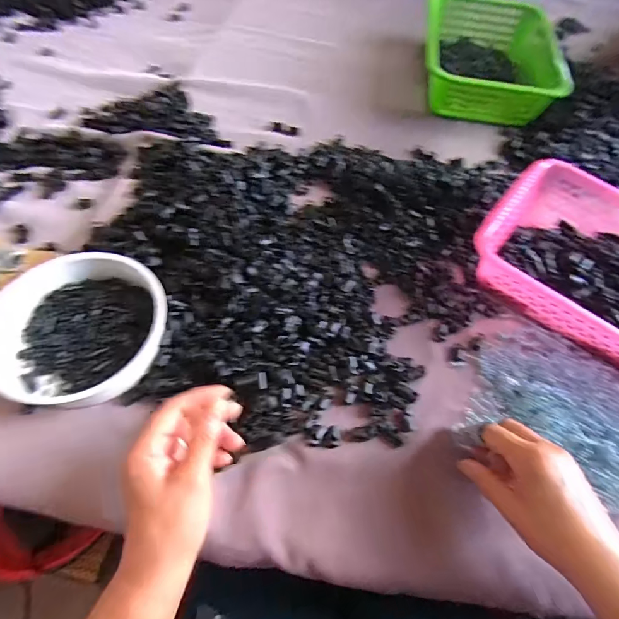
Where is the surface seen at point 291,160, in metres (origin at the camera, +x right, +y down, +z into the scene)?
(-0.026, -0.217, 0.553)

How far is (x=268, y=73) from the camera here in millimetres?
699

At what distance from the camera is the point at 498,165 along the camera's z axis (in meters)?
0.585

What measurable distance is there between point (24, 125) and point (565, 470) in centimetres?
82.7

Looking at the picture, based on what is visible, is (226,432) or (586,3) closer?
(226,432)

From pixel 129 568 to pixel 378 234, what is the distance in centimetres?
41.7

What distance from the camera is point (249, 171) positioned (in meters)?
0.500

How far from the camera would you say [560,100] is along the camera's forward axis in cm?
59.4

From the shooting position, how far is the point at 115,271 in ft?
1.399

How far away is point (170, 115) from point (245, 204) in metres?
0.249

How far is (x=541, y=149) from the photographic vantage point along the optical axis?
0.594 m

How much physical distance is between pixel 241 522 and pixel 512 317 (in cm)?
37.1

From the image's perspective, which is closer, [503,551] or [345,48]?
[503,551]

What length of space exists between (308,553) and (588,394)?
325 millimetres

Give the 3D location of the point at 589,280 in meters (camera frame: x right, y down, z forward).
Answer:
(0.340, -0.035, 0.442)

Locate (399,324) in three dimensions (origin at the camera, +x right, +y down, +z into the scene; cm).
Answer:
(10.5, 1.8, 43.2)

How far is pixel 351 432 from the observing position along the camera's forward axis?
1.210 ft

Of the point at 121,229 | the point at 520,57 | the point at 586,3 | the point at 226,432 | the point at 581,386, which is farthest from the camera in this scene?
the point at 586,3

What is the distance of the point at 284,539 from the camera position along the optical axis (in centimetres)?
32.3

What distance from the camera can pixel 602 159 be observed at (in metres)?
0.595

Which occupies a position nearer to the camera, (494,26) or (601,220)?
(601,220)

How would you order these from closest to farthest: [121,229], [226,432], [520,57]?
1. [226,432]
2. [121,229]
3. [520,57]

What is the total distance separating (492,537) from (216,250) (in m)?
0.393
